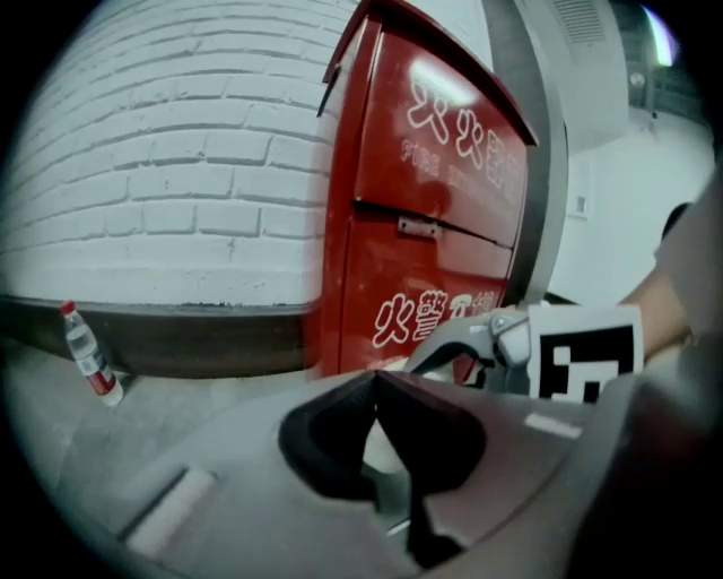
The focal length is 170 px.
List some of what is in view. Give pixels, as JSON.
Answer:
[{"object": "white brick wall", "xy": [170, 170]}]

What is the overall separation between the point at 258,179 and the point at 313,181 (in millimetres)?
101

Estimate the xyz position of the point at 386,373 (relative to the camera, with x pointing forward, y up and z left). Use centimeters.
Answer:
(10.1, -5.5, -1.3)

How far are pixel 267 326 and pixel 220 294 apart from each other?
11.0 cm

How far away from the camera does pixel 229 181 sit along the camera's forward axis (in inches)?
8.76

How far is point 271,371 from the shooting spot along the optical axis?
324mm

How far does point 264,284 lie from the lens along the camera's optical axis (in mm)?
302

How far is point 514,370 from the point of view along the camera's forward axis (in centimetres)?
9.0

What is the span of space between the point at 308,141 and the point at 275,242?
7.94 inches

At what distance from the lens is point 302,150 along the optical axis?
0.836ft

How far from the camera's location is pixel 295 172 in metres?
0.26

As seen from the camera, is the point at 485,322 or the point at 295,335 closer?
the point at 485,322

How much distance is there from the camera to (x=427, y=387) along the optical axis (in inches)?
3.10

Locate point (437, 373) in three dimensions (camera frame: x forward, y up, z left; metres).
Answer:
(0.173, -0.098, -0.080)

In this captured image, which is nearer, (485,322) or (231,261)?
(485,322)

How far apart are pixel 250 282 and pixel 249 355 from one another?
15.2 cm

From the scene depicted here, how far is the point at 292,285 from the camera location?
12.80 inches
